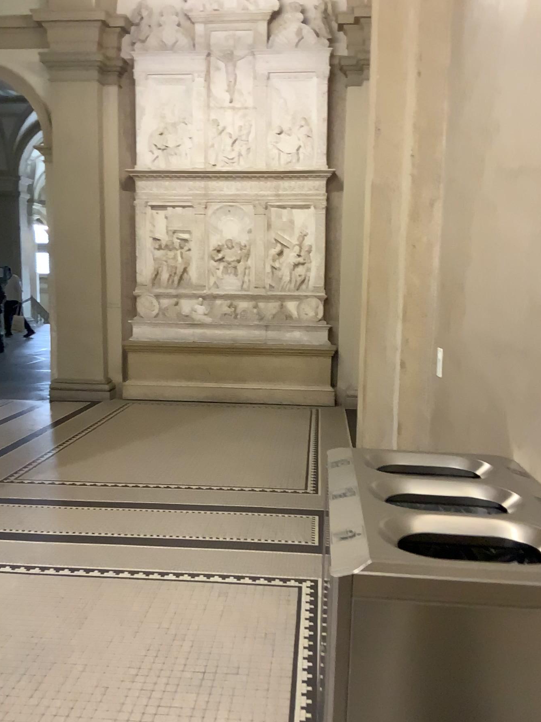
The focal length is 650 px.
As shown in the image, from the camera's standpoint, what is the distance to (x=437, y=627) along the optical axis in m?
1.18

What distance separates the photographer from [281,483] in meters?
4.78

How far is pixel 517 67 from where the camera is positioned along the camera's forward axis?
209 centimetres

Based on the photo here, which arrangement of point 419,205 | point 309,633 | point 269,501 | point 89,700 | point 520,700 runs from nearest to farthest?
1. point 520,700
2. point 89,700
3. point 309,633
4. point 419,205
5. point 269,501

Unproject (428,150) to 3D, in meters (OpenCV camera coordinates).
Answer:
(0.81, -1.07, 3.33)

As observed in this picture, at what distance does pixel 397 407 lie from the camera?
3597 millimetres

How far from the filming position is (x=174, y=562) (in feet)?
11.6

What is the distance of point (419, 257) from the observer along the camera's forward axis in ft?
11.2

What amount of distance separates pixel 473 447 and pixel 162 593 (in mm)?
1709

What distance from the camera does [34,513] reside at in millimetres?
4220

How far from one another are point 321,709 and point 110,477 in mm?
3041

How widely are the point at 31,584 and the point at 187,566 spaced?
0.79 metres

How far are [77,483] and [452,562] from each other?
3.86 meters

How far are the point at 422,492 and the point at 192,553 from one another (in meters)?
2.23

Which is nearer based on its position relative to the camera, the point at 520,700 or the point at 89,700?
the point at 520,700

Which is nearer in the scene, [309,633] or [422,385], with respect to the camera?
[309,633]

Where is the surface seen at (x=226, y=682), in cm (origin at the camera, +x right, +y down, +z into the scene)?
(-17, 124, 250)

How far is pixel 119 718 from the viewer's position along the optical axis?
2.28 m

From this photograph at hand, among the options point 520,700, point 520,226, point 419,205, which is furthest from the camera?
point 419,205

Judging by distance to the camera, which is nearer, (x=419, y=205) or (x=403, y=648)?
(x=403, y=648)

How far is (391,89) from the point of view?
346 centimetres

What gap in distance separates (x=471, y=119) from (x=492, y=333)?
958 millimetres

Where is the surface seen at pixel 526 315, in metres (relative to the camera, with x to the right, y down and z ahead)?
(0.75, -0.13, 1.92)
